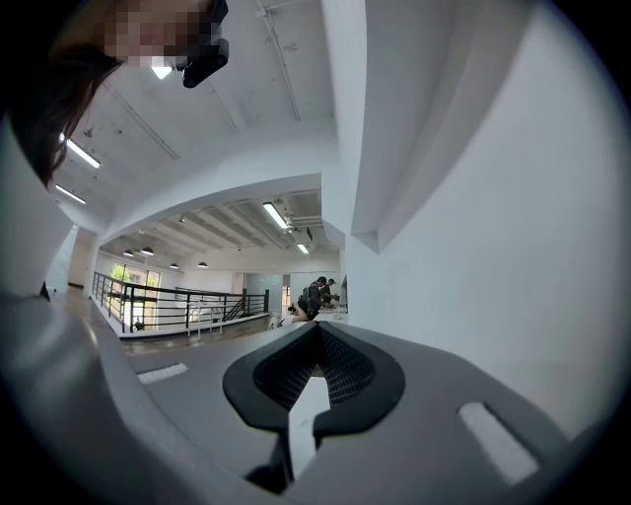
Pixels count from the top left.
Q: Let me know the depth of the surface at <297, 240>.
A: 4.36 m
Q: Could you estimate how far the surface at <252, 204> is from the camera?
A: 3.64 m
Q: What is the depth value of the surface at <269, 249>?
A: 5.29 m
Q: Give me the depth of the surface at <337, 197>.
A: 0.99 m
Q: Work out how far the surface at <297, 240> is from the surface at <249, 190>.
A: 3.03 m
